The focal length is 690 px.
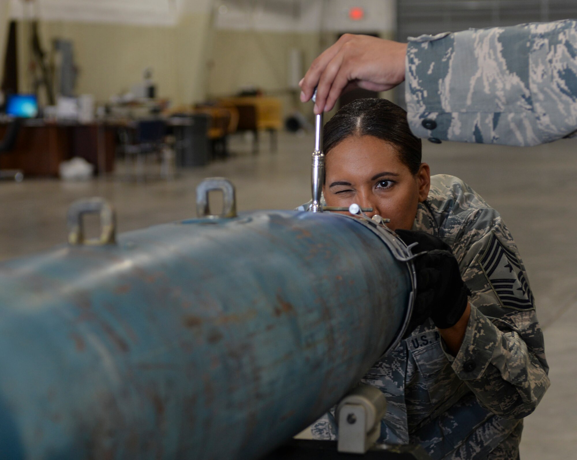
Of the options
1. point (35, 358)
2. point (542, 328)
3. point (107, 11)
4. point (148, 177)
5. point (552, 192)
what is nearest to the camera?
point (35, 358)

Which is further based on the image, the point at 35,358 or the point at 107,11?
the point at 107,11

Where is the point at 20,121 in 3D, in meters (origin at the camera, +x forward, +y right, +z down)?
(8.76, -3.38, -1.36)

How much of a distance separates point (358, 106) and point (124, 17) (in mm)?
13305

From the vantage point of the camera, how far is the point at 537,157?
11711mm

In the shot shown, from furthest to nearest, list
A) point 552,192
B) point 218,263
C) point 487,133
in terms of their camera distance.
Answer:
point 552,192
point 487,133
point 218,263

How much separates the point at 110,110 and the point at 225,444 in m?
11.2

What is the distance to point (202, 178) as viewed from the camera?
9.59 meters

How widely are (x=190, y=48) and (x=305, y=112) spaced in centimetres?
662

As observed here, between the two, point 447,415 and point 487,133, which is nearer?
point 487,133

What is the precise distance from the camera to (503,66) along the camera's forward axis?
2.43 ft

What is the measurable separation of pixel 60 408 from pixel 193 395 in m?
0.10

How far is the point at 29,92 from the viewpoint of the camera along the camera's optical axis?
12047 millimetres

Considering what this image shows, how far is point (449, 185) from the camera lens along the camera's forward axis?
1630mm

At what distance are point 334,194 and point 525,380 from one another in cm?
50

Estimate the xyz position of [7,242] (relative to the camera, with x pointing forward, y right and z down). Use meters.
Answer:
(4.99, -2.02, 0.09)

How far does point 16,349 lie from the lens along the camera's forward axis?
423mm

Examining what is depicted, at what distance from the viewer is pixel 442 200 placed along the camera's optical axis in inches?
59.9

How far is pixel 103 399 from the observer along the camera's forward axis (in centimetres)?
44

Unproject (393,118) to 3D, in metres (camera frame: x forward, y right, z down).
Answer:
(1.42, 0.21, -0.23)

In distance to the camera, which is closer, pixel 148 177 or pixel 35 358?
pixel 35 358

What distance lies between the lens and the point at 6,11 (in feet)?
34.1

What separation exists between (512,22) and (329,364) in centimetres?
1990
